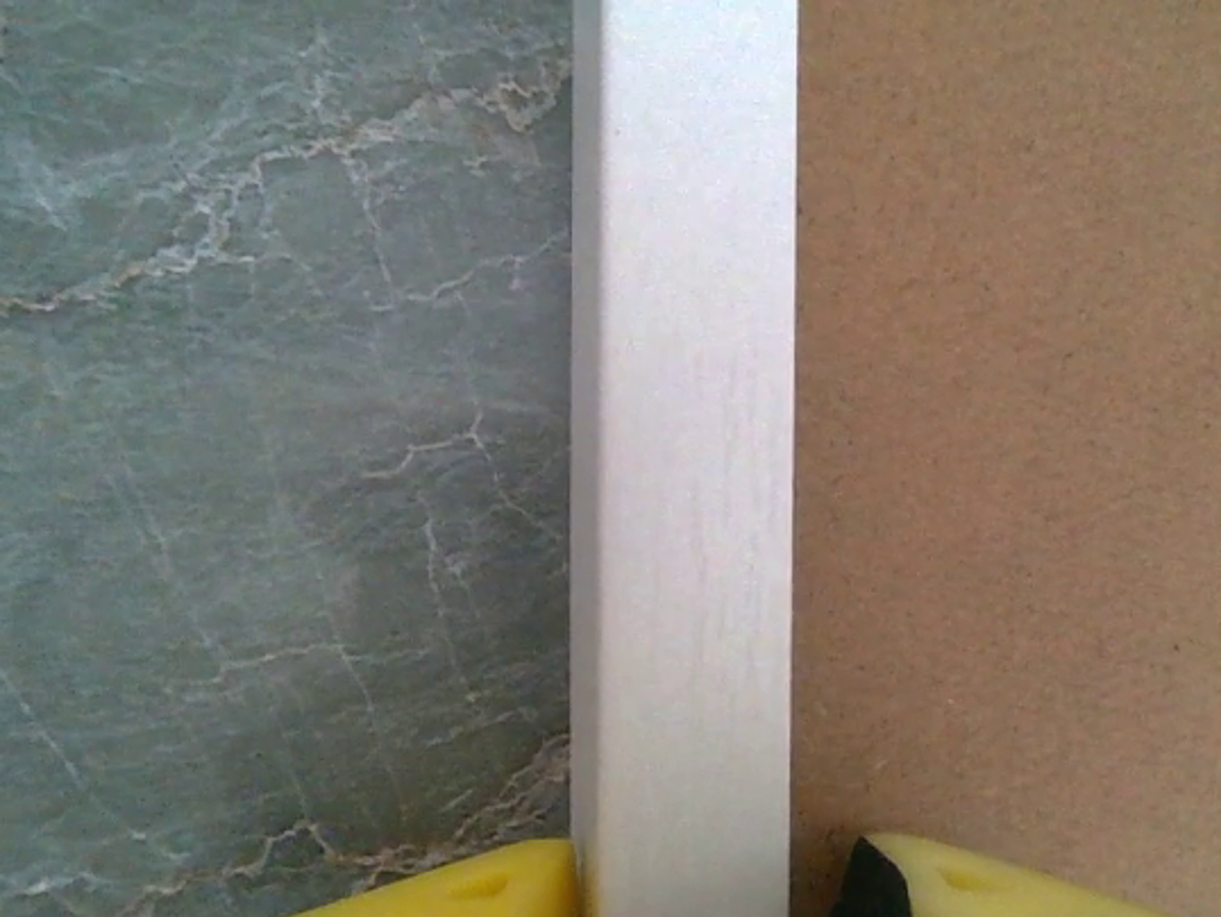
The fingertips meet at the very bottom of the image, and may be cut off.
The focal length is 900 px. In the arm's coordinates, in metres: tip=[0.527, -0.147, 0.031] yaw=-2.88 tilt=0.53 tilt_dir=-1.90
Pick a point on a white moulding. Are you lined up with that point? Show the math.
White moulding: pixel (684, 85)
Where the gripper would land: (726, 877)
Offset right in the picture ≈ -0.006 m
Offset up in the picture ≈ 0.076 m
Picture right, in the arm's axes = (cos(yaw), sin(yaw)) = (cos(-2.88), sin(-2.88)) = (-0.966, -0.259)
Picture up, in the arm's axes = (-sin(yaw), cos(yaw)) = (0.259, -0.966)
Move = offset right × picture right + offset up × picture up = -0.006 × (-0.966, -0.259) + 0.076 × (0.259, -0.966) = (0.025, -0.072) m
Target = tip + move = (0.527, -0.147) + (0.025, -0.072) = (0.552, -0.219) m
Length of the move = √(0.025² + (-0.072)²) = 0.076 m
Lined up (within 0.02 m)? 0.076 ≥ 0.02, so no
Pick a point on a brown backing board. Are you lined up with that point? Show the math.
Brown backing board: pixel (1126, 266)
Where the gripper would land: (726, 877)
Offset right in the picture ≈ 0.057 m
Offset up in the picture ≈ 0.070 m
Picture right, in the arm's axes = (cos(yaw), sin(yaw)) = (cos(-2.88), sin(-2.88)) = (-0.966, -0.259)
Picture up, in the arm's axes = (-sin(yaw), cos(yaw)) = (0.259, -0.966)
Move = offset right × picture right + offset up × picture up = 0.057 × (-0.966, -0.259) + 0.070 × (0.259, -0.966) = (-0.037, -0.082) m
Target = tip + move = (0.527, -0.147) + (-0.037, -0.082) = (0.490, -0.229) m
Length of the move = √((-0.037)² + (-0.082)²) = 0.090 m
Lined up (within 0.02 m)? 0.090 ≥ 0.02, so no
